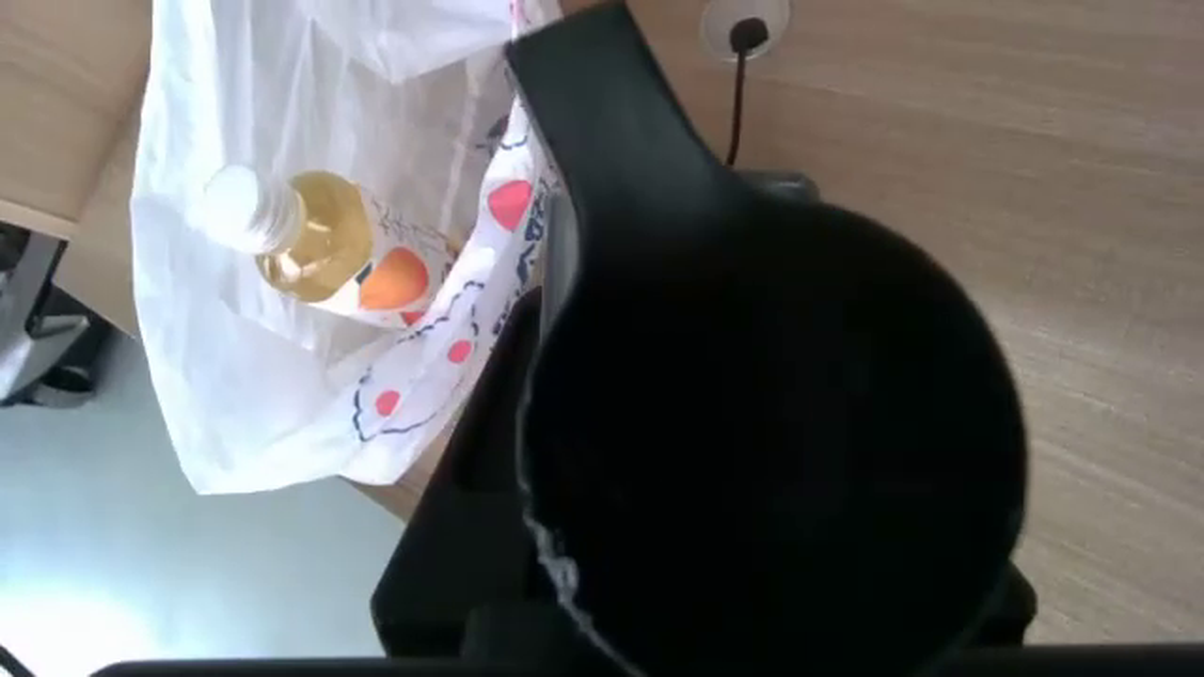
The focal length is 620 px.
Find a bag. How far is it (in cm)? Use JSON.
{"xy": [358, 91], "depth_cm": 41.3}
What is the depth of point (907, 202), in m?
0.341
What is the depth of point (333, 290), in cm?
31.3
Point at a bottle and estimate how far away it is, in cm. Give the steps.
Position in the image: (345, 256)
Edge pixels: (289, 294), (353, 183)
Apparent span = √((353 − 289)² + (294 − 183)²) = 128 px
Physical span ≈ 6.5 cm
Distance = focal length × physical span / apparent span = 620 × 6.5 / 128 = 31.5 cm
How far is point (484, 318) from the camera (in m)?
0.323
